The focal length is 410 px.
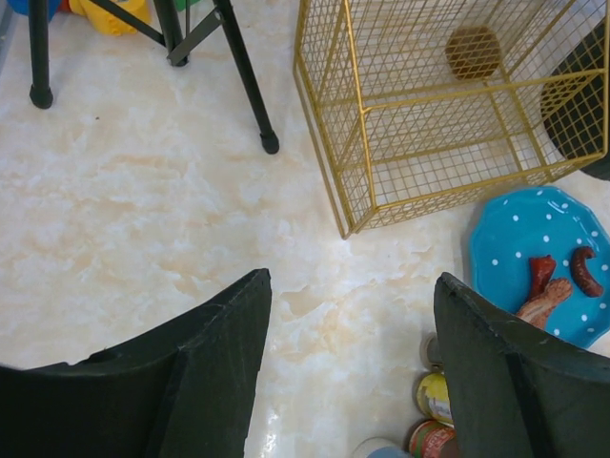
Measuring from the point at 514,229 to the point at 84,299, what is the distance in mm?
461

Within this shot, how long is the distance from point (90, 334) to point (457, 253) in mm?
382

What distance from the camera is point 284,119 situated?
0.48 m

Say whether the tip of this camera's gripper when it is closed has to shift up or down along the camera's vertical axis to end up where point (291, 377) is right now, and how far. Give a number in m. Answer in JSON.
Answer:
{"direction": "down", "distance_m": 0.125}

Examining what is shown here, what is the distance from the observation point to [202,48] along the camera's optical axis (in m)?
0.49

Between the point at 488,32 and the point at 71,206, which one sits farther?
the point at 488,32

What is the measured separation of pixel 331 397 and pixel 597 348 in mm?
321

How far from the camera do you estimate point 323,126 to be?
47.6 centimetres

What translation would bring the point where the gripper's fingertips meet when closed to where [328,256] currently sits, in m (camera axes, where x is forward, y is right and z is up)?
(0.293, 0.010, -0.010)

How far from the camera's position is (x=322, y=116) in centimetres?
48.0

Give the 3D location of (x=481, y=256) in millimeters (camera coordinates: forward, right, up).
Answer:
(450, 202, -31)

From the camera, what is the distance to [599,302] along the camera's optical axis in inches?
17.67

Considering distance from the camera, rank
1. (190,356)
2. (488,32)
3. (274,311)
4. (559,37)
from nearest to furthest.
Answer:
(190,356)
(274,311)
(488,32)
(559,37)

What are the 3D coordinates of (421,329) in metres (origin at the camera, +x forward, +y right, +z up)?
(0.432, 0.126, -0.108)

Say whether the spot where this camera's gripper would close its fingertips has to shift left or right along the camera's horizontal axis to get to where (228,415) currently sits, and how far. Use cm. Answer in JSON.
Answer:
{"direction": "left", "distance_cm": 3.5}

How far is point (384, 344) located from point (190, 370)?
14.68 inches

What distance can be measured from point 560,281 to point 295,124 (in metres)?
0.34

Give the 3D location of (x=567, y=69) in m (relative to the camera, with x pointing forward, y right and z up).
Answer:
(0.486, 0.334, 0.203)

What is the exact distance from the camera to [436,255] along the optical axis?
45.6 centimetres

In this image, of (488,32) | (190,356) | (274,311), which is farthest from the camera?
(488,32)

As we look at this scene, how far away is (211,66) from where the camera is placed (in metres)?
0.49

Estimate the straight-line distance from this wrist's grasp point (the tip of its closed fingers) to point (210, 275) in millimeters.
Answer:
297

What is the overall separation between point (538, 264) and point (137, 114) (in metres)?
0.47

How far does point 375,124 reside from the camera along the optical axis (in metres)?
0.49

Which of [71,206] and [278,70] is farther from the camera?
[278,70]

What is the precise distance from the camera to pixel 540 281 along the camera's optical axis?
43.0 centimetres

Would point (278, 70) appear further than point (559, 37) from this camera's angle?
No
